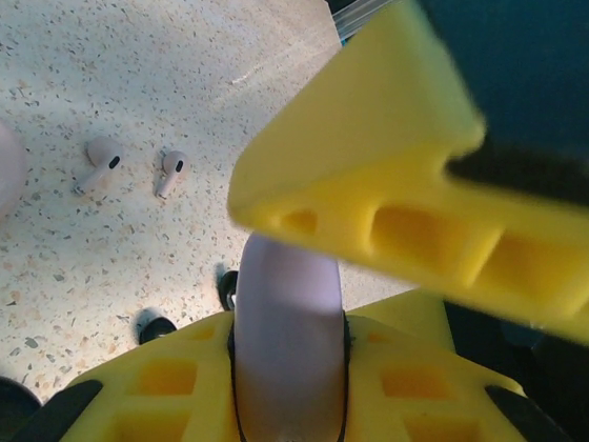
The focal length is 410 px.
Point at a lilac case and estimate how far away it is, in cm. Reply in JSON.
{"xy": [288, 305], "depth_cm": 6.8}
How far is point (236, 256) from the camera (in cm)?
26.8
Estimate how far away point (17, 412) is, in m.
0.123
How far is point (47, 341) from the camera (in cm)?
15.4
